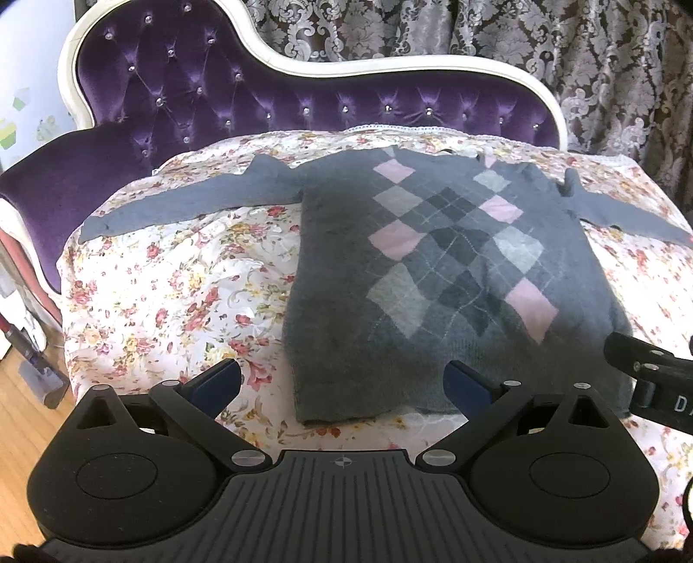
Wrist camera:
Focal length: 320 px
camera distance: the grey argyle knit sweater near (433, 277) less than the purple tufted headboard near (269, 100)?
[A] Yes
[B] No
Answer: A
Which is at a greater distance from the camera, the floral quilted bedspread near (182, 295) or the point at (274, 368)?
[A] the floral quilted bedspread near (182, 295)
[B] the point at (274, 368)
Answer: A
Distance from camera: which is greater, the point at (361, 539) or the point at (170, 40)?
[A] the point at (170, 40)
[B] the point at (361, 539)
Answer: A
Say how much deeper the point at (141, 111) sits than the point at (131, 295).
[A] 0.180 m
[B] 0.055 m
[C] 0.100 m
[D] 0.031 m
Answer: A
Straight-line distance, the grey argyle knit sweater near (433, 277) to the floral quilted bedspread near (182, 295)?
[A] 0.274 m
[B] 0.569 m
Answer: A
From the camera's viewpoint, is the point at (588, 354) closer in than the point at (398, 43)?
[A] No
[B] Yes
Answer: B
